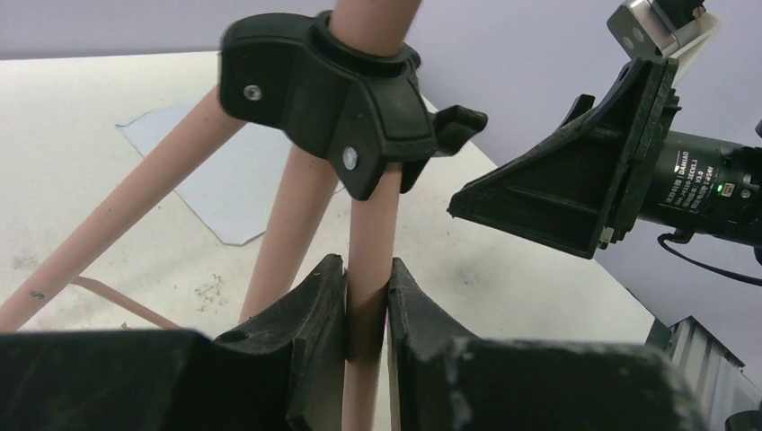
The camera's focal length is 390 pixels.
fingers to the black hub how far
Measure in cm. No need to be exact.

7 cm

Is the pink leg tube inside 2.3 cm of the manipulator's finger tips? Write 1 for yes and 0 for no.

0

